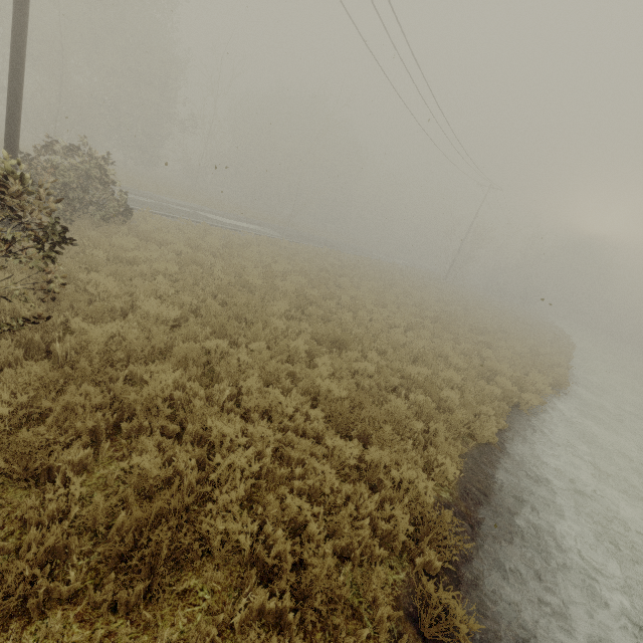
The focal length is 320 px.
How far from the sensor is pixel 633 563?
5930 mm

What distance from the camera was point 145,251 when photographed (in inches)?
428

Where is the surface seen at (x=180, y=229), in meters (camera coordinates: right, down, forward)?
(-7.04, -4.58, 16.03)

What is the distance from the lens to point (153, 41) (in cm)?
2817

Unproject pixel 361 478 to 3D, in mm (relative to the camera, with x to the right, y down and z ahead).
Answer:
(640, 2537, 5188)

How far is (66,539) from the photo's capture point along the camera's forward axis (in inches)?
123

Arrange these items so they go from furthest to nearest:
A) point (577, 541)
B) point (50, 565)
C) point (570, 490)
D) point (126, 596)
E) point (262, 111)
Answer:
1. point (262, 111)
2. point (570, 490)
3. point (577, 541)
4. point (50, 565)
5. point (126, 596)

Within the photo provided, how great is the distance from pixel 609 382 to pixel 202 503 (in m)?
25.8

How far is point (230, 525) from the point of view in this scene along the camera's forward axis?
3.21 m

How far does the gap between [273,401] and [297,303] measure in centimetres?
602

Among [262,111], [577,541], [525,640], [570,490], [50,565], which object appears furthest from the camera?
[262,111]

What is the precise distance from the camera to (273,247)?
19.7 meters

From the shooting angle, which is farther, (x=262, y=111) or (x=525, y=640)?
(x=262, y=111)

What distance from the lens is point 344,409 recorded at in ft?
19.4

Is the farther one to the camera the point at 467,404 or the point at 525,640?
the point at 467,404

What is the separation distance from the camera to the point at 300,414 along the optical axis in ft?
19.0

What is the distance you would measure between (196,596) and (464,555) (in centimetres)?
364

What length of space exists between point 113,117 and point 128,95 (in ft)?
7.18

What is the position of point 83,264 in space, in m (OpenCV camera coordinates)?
(-5.66, -1.35, 7.66)

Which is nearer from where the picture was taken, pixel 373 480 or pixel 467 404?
pixel 373 480
